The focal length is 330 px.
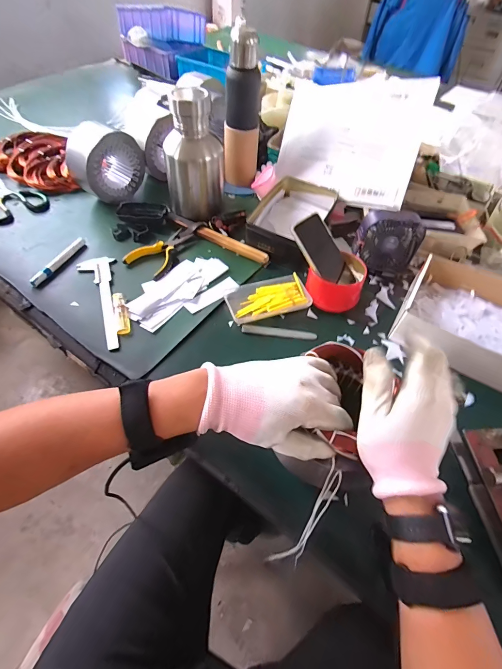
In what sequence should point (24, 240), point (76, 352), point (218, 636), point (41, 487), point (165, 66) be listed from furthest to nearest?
point (165, 66) → point (218, 636) → point (24, 240) → point (76, 352) → point (41, 487)

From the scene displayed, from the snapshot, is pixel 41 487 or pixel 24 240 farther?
pixel 24 240

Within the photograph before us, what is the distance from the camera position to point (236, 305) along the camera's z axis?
24.08 inches

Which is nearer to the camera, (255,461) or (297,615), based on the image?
(255,461)

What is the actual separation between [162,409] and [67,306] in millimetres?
396

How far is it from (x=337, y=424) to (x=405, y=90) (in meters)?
0.713

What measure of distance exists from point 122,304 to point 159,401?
0.347 meters

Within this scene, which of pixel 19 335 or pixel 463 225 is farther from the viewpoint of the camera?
pixel 19 335

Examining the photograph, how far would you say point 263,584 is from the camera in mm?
969

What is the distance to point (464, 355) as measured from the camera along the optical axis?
1.783 feet

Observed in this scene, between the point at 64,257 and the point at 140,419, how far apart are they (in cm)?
50.9

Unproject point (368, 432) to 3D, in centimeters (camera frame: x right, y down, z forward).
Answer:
(10.6, 8.8, 29.9)

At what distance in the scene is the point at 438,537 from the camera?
0.876 ft

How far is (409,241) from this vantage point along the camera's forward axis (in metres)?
0.655

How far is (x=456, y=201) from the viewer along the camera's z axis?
31.22 inches

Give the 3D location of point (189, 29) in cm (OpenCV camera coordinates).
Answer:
(-23.1, -114.4, 124.0)

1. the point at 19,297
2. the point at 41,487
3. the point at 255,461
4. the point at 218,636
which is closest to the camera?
the point at 41,487

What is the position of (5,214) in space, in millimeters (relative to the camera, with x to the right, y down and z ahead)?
(-544, -267, 733)

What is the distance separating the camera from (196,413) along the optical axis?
296 mm

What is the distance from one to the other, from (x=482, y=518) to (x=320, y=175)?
2.352ft

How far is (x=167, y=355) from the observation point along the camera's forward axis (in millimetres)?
539

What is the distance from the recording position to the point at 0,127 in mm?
995

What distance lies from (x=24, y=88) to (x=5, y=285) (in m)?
0.904
